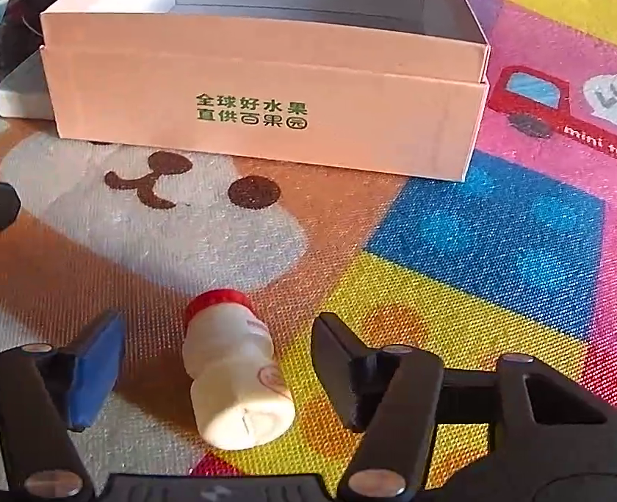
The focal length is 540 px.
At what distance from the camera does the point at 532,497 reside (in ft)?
0.19

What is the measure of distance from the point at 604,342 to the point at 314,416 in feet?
0.38

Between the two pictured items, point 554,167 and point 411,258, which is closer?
point 411,258

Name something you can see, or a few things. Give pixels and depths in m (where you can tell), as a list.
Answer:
- empty pink box (253, 109): 0.228 m
- red cap (219, 300)

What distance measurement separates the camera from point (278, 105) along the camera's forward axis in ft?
0.74

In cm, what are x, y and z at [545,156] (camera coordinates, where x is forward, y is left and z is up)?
(27.4, -12.9, 4.7)

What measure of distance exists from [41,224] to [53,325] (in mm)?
55

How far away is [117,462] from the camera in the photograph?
140 mm

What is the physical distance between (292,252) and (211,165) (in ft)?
0.21

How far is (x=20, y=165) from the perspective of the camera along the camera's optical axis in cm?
23.2

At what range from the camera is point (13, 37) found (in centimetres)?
28.7

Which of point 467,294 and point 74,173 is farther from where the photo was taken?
point 74,173

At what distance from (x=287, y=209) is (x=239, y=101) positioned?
0.05 metres

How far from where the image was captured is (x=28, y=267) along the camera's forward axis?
18.8 cm

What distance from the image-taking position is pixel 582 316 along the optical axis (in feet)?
0.64

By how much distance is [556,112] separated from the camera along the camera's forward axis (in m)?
0.31

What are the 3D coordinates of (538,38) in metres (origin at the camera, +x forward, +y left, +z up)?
(0.367, -0.179, 0.152)

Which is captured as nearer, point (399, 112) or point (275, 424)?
point (275, 424)
